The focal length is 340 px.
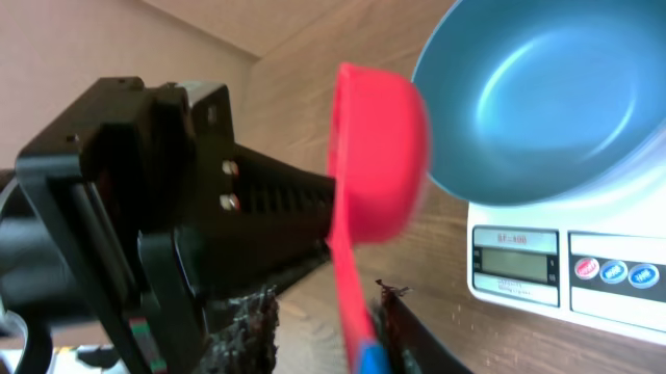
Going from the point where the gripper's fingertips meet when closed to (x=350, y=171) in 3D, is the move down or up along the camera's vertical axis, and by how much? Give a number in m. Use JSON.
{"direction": "up", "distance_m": 0.039}

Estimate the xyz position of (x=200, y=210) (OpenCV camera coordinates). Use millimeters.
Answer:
(-37, 7, 95)

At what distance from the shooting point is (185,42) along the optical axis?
0.790 metres

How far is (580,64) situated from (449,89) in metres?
0.090

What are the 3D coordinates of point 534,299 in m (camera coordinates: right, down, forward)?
(0.153, 0.085, 0.250)

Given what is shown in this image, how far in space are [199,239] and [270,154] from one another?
0.630 metres

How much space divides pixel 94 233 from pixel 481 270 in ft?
0.926

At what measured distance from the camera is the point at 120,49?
2.384 ft

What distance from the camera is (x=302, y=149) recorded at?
606 mm

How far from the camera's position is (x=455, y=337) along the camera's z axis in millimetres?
311

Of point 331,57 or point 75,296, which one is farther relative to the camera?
point 331,57

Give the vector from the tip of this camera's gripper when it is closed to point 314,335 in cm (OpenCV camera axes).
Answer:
(-2.2, 17.5, 37.8)

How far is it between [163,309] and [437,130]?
239mm

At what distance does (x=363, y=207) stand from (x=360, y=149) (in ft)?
0.056

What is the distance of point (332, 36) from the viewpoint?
597mm

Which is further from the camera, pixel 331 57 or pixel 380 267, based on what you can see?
pixel 331 57

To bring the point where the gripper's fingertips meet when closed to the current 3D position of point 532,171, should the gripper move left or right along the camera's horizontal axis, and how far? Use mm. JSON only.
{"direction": "right", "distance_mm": 147}

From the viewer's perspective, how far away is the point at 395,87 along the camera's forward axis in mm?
100

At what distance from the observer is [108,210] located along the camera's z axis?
81 millimetres

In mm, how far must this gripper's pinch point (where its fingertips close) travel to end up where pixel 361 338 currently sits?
29

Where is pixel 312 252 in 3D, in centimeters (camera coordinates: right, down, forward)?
(-0.6, 2.4, 11.8)

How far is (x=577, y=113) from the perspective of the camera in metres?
0.232

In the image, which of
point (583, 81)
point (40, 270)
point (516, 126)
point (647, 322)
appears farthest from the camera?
point (516, 126)

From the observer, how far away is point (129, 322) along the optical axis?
3.86 inches

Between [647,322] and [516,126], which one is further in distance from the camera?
[516,126]

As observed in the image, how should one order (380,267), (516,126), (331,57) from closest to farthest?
(516,126), (380,267), (331,57)

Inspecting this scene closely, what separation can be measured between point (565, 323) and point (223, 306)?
0.256 m
